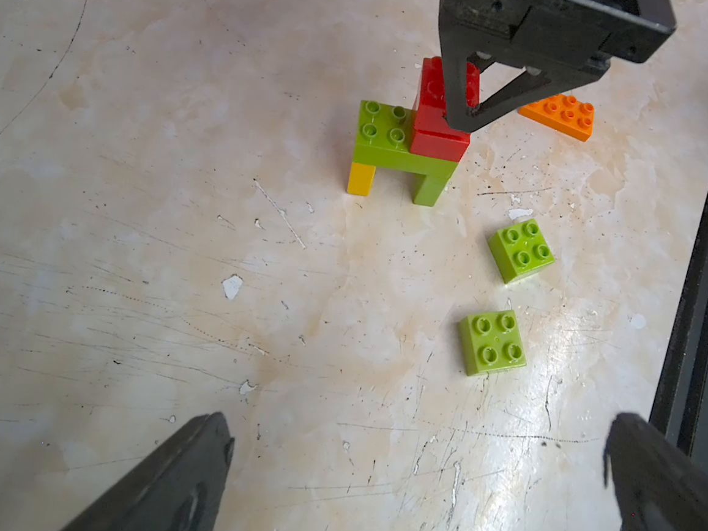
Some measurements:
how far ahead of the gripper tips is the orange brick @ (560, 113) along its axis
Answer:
28.7 centimetres or so.
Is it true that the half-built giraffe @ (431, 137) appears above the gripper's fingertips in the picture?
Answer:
Yes.
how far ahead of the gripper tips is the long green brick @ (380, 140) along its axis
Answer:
17.1 centimetres or so.
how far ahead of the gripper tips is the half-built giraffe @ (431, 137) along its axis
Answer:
16.0 centimetres or so.
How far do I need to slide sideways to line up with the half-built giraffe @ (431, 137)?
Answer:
1.2 centimetres right or so.
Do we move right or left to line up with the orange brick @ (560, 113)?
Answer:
Hmm, right.
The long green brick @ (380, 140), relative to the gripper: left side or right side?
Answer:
Left, judging by the image.
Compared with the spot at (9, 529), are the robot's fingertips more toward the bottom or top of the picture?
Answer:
The robot's fingertips are closer to the top edge than the spot at (9, 529).
